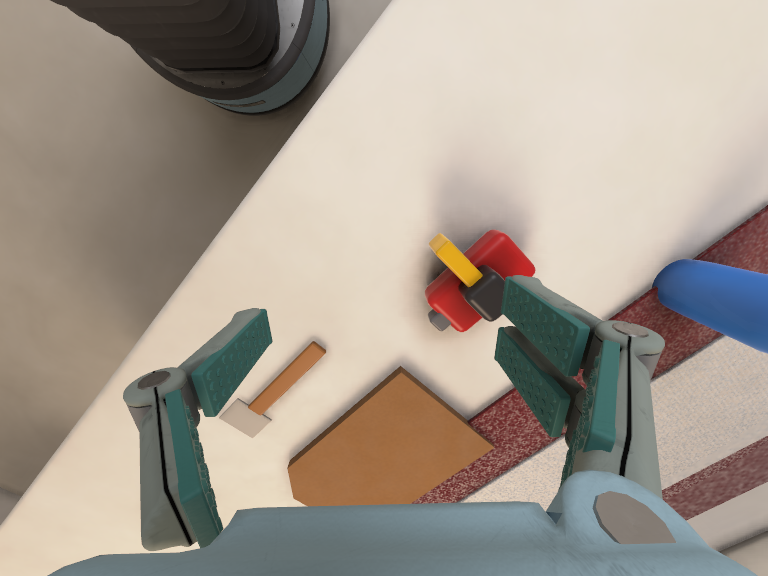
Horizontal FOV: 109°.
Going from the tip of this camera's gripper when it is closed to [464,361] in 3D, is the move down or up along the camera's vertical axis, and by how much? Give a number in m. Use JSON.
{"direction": "down", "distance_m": 0.083}

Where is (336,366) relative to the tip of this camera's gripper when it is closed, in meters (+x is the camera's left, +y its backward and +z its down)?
(0.066, -0.248, 0.090)

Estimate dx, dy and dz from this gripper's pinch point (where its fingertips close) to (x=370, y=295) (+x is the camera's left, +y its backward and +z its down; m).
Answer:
(0.017, -0.211, -0.009)

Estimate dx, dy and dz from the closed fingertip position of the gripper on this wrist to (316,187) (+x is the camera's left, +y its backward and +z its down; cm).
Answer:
(7.3, -16.6, -12.6)

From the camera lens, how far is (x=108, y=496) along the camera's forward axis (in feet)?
1.539

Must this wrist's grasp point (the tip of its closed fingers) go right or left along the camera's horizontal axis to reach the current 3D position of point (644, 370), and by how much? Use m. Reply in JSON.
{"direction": "right", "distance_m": 0.065}

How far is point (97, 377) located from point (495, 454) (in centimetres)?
175.2

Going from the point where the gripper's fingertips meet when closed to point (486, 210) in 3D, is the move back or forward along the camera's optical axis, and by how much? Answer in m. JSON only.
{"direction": "forward", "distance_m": 0.176}

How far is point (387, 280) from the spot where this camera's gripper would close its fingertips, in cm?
20.6

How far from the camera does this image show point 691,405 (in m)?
0.389

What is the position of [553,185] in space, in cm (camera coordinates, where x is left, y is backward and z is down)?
(-18.3, -29.6, -11.0)

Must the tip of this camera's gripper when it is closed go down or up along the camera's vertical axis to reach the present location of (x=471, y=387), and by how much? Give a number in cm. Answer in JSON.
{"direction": "down", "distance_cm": 12.4}

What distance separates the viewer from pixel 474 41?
252 mm

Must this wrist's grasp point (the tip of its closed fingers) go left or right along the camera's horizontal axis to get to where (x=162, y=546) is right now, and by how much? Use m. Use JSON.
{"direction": "left", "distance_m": 0.044}

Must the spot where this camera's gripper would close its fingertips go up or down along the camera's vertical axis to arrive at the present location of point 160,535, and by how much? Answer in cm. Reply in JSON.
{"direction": "down", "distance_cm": 3.1}

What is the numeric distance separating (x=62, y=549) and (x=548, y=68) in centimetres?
107.1

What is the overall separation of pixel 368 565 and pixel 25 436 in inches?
95.44

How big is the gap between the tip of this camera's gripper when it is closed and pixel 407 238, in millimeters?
203

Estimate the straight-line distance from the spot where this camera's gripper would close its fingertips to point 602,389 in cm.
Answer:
8.5

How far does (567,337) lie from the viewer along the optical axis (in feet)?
0.281
